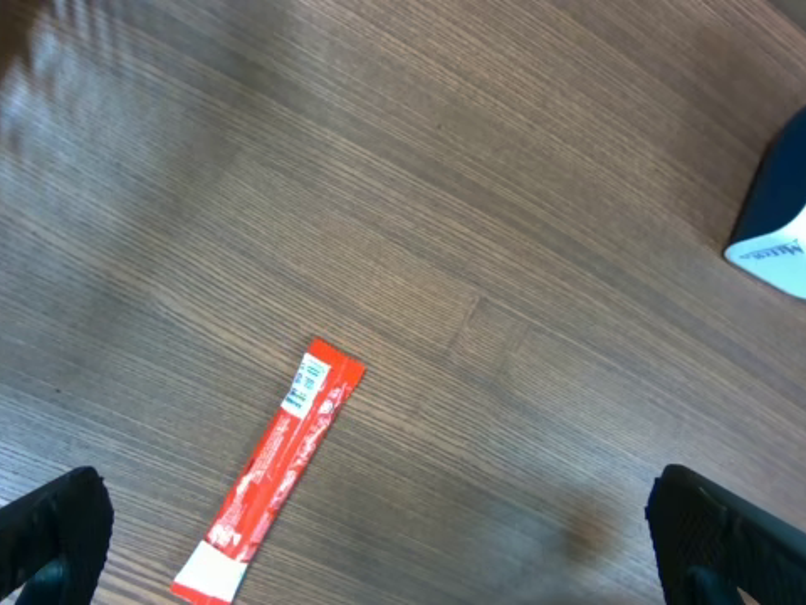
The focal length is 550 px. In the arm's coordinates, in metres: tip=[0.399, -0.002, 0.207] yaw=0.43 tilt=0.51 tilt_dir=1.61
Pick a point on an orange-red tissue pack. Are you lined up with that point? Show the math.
Orange-red tissue pack: at (331, 372)
Going straight down, the gripper lands at: (297, 367)
Error right in the image ≈ 0.021 m
Error up in the image ≈ -0.003 m
Image right, in the arm's axes = (cos(yaw), sin(yaw)) = (cos(0.43), sin(0.43)) = (0.909, 0.417)
Image up, in the arm's axes = (-sin(yaw), cos(yaw)) = (-0.417, 0.909)
Move = error right × image right + error up × image up = 0.021 × (0.909, 0.417) + (-0.003) × (-0.417, 0.909) = (0.020, 0.006) m
Goal = tip + move = (0.399, -0.002) + (0.020, 0.006) = (0.419, 0.004) m
Length of the move = √(0.020² + 0.006²) = 0.021 m
Lined up (within 0.02 m)? 0.021 ≥ 0.02, so no
